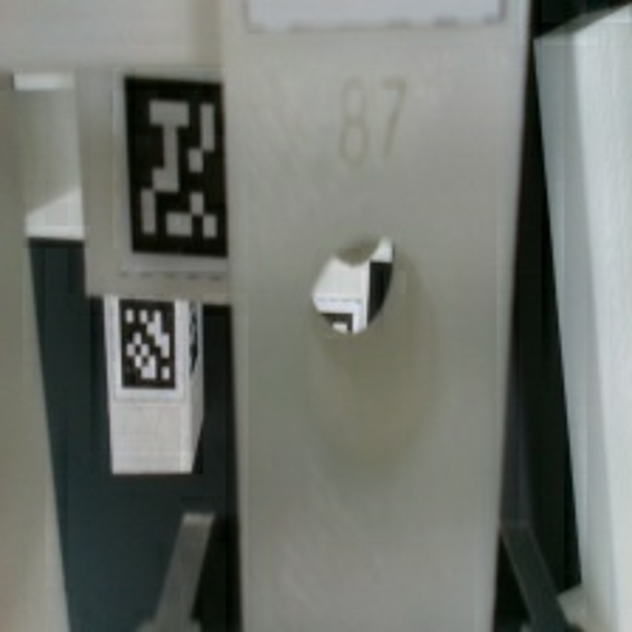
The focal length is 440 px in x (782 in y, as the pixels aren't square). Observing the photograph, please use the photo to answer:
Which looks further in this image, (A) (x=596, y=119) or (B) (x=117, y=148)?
(A) (x=596, y=119)

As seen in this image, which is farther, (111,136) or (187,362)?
(187,362)

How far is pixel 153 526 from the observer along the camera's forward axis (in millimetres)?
215

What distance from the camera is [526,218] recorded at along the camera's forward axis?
0.636 feet

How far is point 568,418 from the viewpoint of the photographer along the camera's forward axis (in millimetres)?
208

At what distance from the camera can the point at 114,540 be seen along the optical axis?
216mm

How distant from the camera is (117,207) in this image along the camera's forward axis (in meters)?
0.093

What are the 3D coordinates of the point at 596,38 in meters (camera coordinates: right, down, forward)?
(0.095, -0.053, 0.153)

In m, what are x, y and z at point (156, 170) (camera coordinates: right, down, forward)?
(-0.034, -0.016, 0.093)

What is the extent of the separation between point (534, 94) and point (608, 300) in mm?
55

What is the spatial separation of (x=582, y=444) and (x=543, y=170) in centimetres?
7.0

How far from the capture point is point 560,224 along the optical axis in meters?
0.186

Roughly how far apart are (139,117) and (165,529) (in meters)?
0.154

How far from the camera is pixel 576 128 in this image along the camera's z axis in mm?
161

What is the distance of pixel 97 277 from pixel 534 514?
0.203 m

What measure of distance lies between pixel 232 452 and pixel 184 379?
4.4cm

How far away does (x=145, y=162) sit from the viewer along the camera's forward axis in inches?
3.63

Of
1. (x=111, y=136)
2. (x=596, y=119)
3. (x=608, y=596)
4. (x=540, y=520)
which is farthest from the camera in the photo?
(x=540, y=520)

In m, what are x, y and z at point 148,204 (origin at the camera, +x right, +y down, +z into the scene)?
(-0.036, -0.013, 0.094)

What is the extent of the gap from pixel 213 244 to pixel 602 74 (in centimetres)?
14.0

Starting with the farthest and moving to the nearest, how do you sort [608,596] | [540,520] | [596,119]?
[540,520], [608,596], [596,119]

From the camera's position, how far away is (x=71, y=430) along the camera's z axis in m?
0.206
